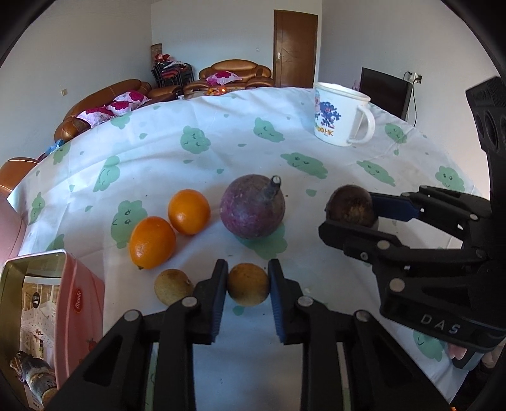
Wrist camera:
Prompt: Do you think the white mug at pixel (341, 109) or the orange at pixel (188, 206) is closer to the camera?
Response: The orange.

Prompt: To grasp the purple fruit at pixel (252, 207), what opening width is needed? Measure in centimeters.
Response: Roughly 4.8 centimeters.

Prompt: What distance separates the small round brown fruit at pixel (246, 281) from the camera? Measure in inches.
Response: Roughly 4.0 inches.

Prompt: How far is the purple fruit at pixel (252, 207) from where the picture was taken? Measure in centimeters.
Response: Roughly 13.1 centimeters.

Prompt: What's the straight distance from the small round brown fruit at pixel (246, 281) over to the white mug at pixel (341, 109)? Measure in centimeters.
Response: Roughly 27.8 centimeters.

